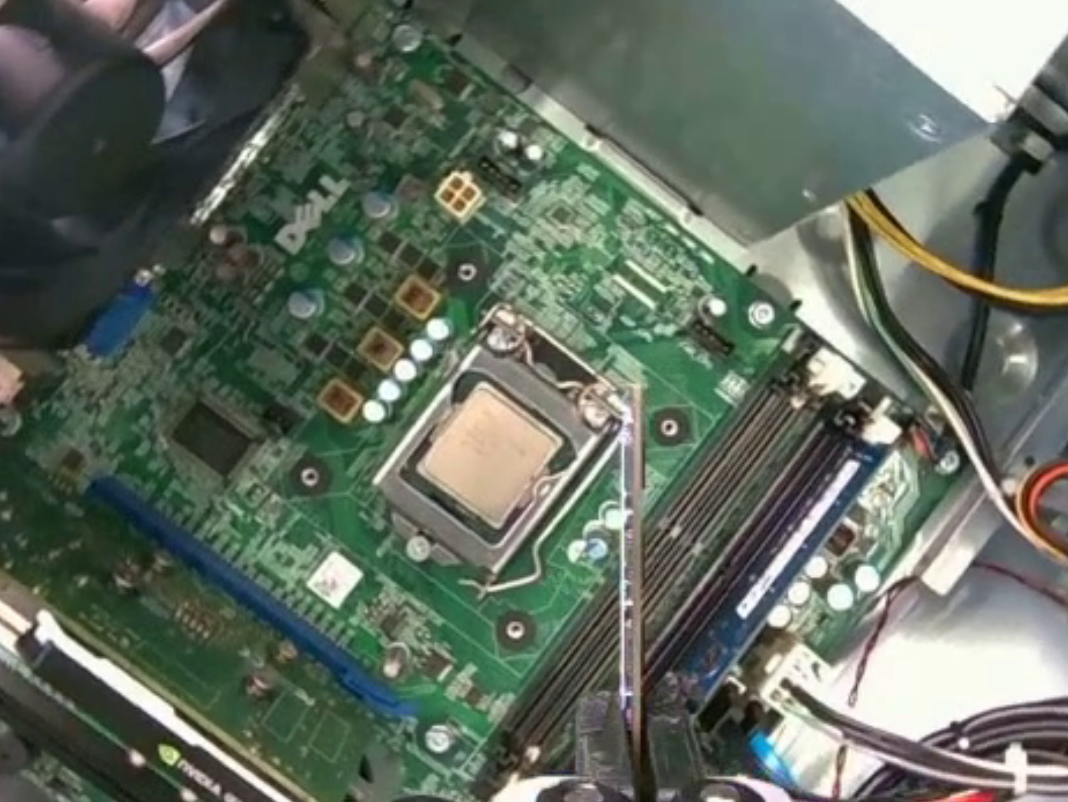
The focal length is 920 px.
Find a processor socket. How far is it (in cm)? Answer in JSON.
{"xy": [521, 426], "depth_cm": 26.4}
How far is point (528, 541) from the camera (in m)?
0.269
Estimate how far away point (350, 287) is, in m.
0.267
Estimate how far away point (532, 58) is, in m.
0.256
